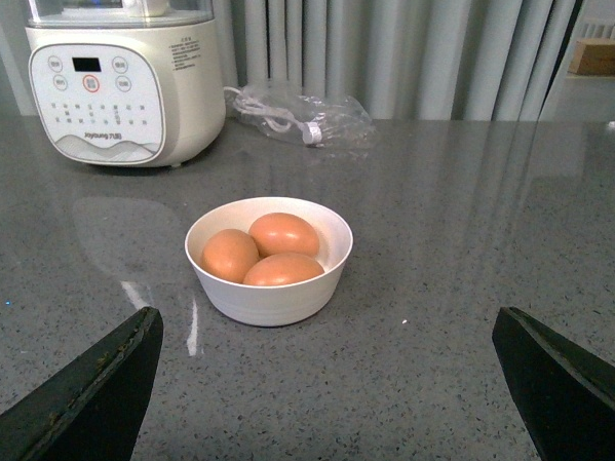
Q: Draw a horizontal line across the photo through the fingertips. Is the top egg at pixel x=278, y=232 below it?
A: no
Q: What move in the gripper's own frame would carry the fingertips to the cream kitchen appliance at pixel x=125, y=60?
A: left by 17.6 cm, then up by 0.9 cm, then forward by 37.1 cm
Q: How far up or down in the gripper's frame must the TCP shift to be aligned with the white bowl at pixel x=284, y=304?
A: down by 10.0 cm
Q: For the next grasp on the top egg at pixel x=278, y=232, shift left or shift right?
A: left
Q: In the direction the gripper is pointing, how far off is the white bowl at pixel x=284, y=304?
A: 12.1 cm
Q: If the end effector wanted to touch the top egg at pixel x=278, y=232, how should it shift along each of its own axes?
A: left by 1.5 cm, then down by 8.9 cm, then forward by 19.0 cm
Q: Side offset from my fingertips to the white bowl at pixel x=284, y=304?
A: left by 1.0 cm
